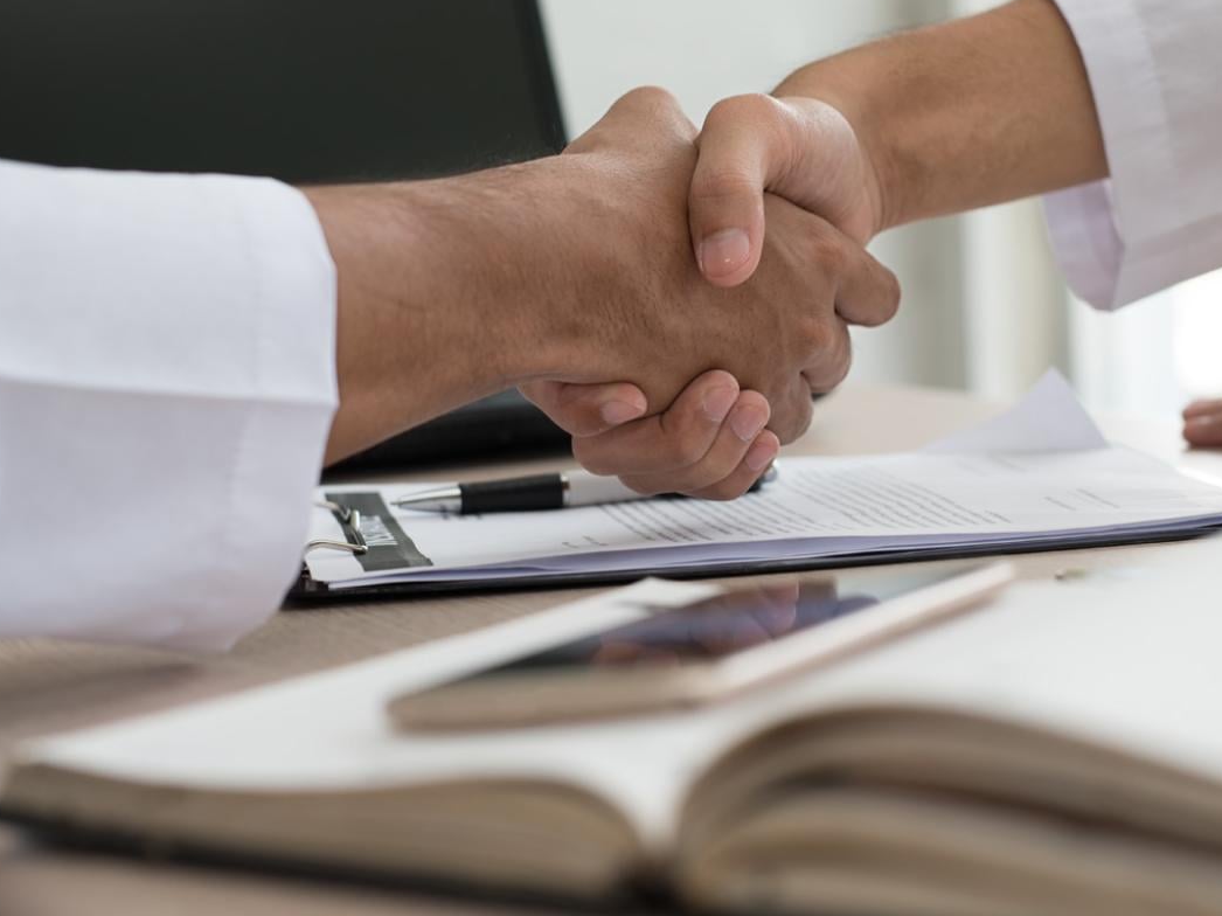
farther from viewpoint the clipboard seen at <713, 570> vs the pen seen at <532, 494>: pen
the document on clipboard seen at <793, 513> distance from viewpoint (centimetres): 70.0
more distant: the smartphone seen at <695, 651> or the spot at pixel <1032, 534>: spot at pixel <1032, 534>
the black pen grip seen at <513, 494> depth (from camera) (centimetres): 73.3
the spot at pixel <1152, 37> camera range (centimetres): 82.6
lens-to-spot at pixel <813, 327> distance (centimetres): 77.8
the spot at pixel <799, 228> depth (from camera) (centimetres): 78.2
